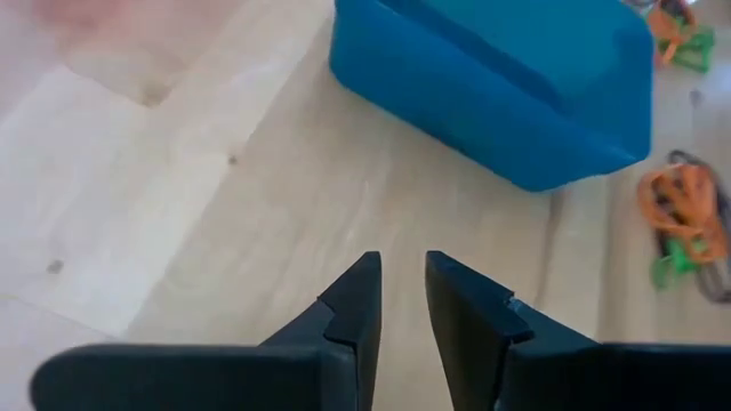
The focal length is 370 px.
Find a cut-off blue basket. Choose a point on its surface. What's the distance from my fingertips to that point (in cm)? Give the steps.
Where the fingertips would meet: at (402, 273), depth ≈ 11.0 cm
Cut-off blue basket: at (556, 70), depth ≈ 28.1 cm
Ahead = object depth - fingertip depth = 28.1 - 11.0 = 17.1 cm
Right of the fingertips ≈ 13.4 cm
Down from the fingertips ≈ -12.5 cm
Total distance = √(ahead² + right² + down²) = √(17.1² + 13.4² + (-12.5)²) = 25.1 cm
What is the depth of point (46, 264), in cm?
14.9
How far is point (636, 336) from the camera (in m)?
0.24
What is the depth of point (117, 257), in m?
0.16
